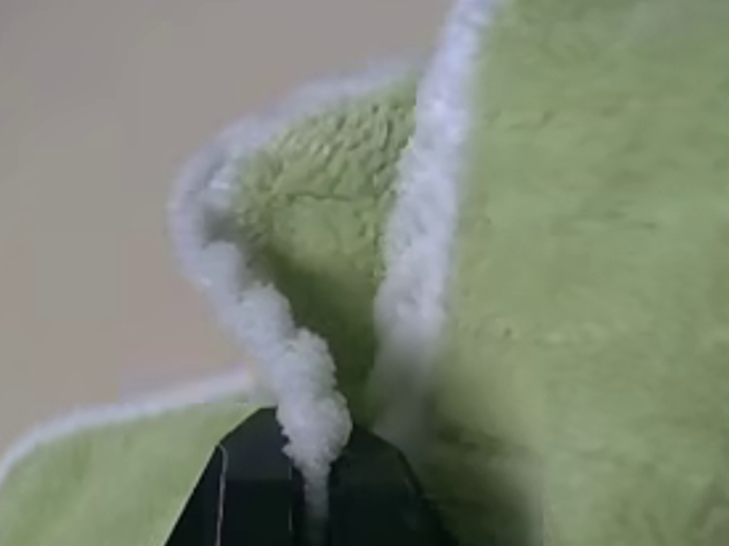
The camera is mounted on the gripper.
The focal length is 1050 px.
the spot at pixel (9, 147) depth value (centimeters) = 59
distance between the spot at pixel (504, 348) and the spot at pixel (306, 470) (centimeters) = 3
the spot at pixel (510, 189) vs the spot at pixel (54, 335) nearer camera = spot at pixel (510, 189)
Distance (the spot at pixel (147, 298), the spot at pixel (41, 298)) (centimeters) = 9
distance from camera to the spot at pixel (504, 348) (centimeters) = 12
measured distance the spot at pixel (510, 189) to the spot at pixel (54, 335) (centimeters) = 32
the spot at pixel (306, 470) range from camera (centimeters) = 11
